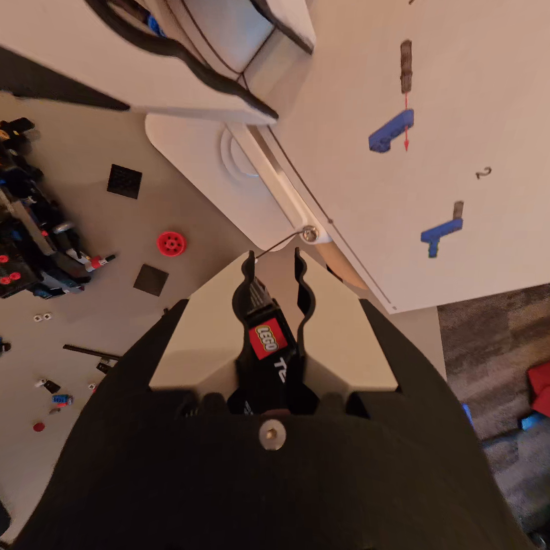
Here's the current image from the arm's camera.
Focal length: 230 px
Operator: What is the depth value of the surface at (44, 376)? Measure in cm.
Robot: 28.8 centimeters.
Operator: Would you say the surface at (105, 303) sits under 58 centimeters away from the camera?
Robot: Yep.
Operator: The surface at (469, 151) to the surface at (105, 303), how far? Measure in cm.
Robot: 36.6 centimeters.
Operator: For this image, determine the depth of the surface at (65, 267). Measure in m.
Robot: 0.238 meters.
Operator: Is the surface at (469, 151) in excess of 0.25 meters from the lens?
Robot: Nope.
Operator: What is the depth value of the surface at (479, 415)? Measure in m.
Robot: 1.469 meters.
